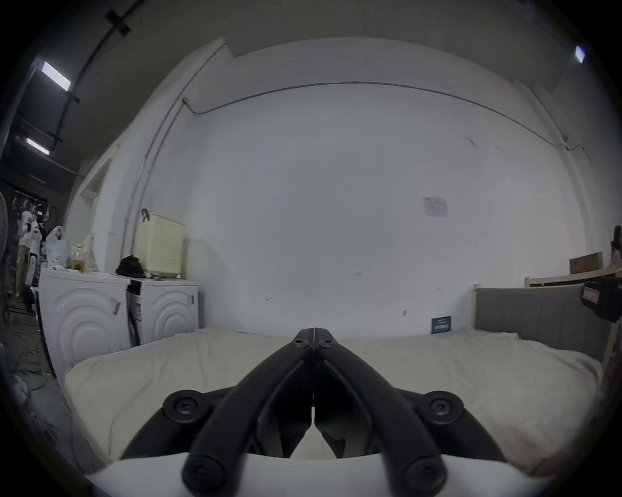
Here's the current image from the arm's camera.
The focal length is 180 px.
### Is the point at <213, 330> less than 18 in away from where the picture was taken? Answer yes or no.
No.

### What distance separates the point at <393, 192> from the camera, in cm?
131.0 cm from the camera.

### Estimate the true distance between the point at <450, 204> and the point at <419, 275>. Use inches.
Estimated: 26.8 in.

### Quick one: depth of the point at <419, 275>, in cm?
Estimated at 117.7 cm.

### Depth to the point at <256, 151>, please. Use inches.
I'd estimate 62.3 in.

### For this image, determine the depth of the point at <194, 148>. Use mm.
1789 mm or so.

